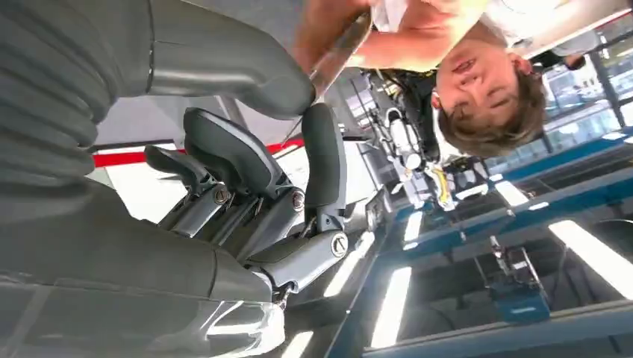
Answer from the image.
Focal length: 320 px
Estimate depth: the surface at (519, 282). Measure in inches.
75.0 in

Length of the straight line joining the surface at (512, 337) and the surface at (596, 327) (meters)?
0.445 m

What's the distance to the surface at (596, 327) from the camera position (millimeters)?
1874 mm

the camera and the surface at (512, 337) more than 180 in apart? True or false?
false

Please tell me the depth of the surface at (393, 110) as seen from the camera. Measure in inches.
74.7 in

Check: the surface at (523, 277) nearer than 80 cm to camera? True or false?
false

